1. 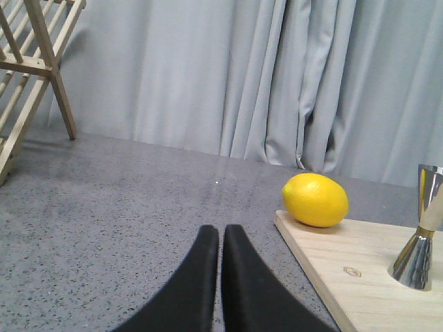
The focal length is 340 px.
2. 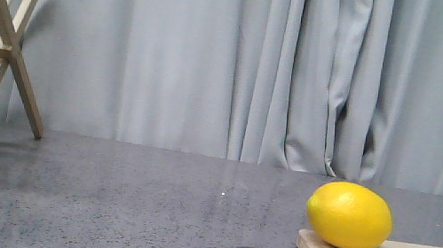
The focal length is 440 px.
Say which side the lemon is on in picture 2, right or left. Right
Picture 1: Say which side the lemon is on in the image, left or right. Right
